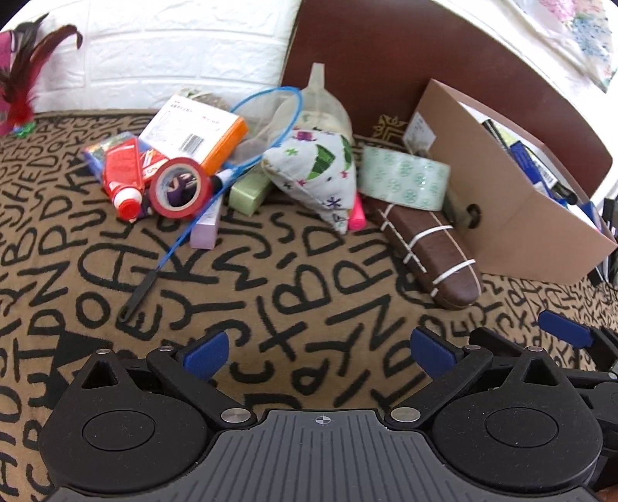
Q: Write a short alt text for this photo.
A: A robot gripper faces a pile of craft supplies and small household items beside an open cardboard box on a patterned cloth.
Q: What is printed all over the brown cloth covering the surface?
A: Black letters
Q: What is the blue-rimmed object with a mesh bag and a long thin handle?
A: A small net
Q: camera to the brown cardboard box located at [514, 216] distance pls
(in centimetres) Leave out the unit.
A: 21.6
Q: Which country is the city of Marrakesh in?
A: Morocco
